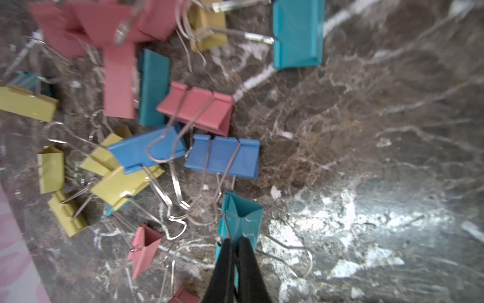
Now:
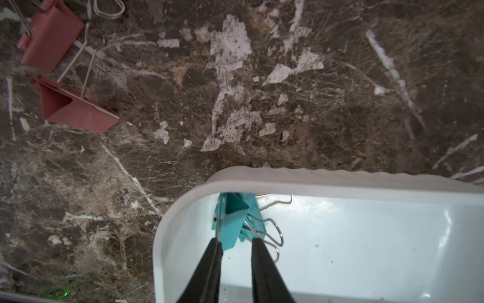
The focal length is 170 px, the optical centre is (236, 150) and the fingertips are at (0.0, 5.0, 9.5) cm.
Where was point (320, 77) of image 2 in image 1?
[403, 273]
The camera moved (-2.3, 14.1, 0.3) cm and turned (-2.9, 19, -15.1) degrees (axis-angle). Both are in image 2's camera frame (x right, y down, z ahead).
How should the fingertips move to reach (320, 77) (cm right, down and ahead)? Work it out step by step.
Match in image 1: (403, 273)
Lens distortion: small
Corrected for the turn = (403, 273) rotated by (2.9, -19, 15.1) degrees = (288, 263)
Shift in y = 263 - 77 = 186 px
Pixels from centre = 263 - 150 = 113 px
Depth = (focal length × move down - pixels from centre × move ahead) / shift = (170 × 14.1 - 113 × 0.3) / 186 = (2397 - 33.9) / 186 = 2363.1 / 186 = 12.7 cm
Right of the camera ≈ 6.3 cm
Down from the camera ≈ -5.2 cm
Offset = (right, down, depth) - fingertips = (6.3, -5.2, 12.7) - (0.0, 5.0, 9.5) = (6.3, -10.2, 3.2) cm
If I closed now, would that point be between the fingertips? no
